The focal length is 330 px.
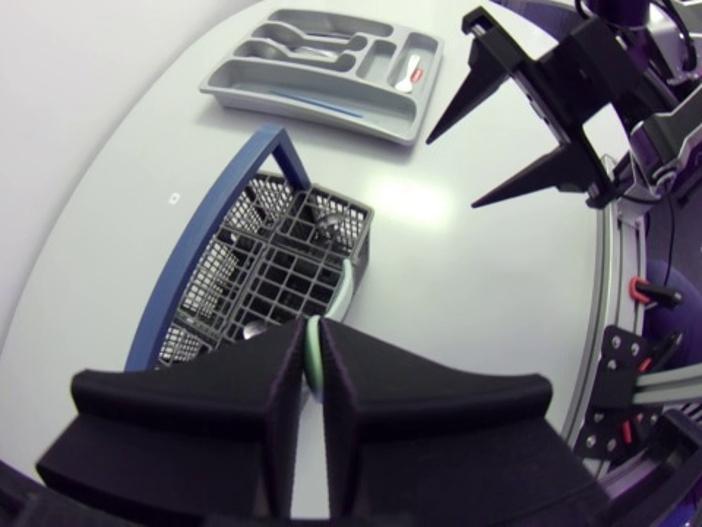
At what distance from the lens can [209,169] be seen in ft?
1.491

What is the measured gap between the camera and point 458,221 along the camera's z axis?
0.408m

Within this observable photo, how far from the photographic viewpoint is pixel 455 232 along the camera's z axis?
404mm

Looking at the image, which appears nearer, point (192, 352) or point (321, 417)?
point (192, 352)

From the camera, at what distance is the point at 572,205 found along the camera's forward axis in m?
0.410

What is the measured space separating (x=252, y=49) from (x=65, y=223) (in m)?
0.485

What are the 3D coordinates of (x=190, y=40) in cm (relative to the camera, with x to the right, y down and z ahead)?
(-37.8, -54.4, 60.3)

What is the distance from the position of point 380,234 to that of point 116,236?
0.402 meters

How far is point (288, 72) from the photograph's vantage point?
0.466 metres

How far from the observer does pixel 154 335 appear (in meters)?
0.159

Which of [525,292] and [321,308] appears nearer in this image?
[321,308]

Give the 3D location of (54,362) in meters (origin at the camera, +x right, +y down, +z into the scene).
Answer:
(-0.462, 0.173, 0.354)

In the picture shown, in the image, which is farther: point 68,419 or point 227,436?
point 68,419

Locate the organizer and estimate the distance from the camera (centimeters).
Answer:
(322,70), 44.9 centimeters

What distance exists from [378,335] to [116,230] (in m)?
0.424

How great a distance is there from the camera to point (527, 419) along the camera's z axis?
4.3 centimetres

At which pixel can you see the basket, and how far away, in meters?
(274, 255), 0.274 meters

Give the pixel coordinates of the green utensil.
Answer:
(313, 363)

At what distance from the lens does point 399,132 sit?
458mm

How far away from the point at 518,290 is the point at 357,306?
201 millimetres
